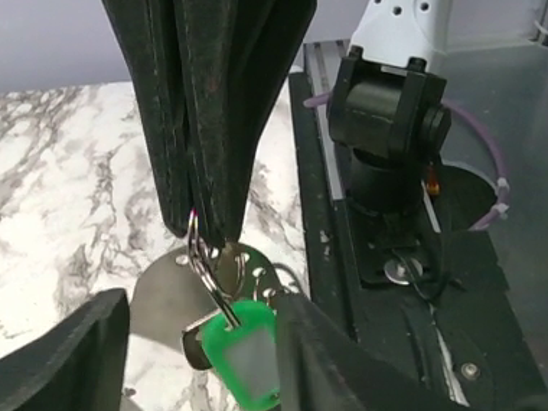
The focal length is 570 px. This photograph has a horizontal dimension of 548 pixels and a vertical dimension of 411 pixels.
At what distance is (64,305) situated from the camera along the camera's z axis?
1.537 ft

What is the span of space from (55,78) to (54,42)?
0.172 feet

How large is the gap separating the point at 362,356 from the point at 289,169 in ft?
1.610

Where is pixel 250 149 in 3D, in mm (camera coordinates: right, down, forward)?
(-6, -15, 150)

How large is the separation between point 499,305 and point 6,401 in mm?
433

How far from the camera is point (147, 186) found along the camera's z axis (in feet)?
1.894

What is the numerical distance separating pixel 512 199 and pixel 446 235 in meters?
0.082

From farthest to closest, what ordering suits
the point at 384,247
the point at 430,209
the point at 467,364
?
the point at 430,209, the point at 384,247, the point at 467,364

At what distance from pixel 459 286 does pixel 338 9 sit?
1.356 ft

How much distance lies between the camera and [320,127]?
25.08 inches

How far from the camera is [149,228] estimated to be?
0.532 metres

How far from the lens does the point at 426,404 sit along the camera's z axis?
0.077 metres

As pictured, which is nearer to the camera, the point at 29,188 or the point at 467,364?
the point at 467,364

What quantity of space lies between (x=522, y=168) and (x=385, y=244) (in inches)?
6.83

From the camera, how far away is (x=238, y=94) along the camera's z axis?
14.1 cm

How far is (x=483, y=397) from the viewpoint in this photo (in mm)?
391

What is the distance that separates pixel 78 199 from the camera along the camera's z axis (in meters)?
0.568

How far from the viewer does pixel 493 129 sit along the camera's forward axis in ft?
2.011

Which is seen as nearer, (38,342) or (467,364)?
(38,342)

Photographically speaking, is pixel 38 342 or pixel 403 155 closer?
pixel 38 342

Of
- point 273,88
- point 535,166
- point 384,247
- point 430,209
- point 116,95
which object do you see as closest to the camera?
point 273,88

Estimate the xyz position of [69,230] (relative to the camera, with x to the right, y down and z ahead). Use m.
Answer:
(-0.199, 0.024, 0.536)

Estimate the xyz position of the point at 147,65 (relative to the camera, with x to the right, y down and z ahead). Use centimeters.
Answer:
(-2.8, -3.1, 12.5)
